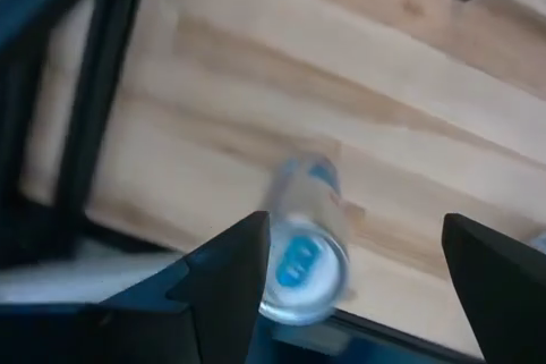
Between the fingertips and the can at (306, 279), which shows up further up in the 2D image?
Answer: The fingertips.
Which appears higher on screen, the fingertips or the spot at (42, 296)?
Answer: The fingertips.
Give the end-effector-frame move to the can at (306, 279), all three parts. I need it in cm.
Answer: 1.9 centimetres to the left, then 5.8 centimetres down, then 5.0 centimetres forward.
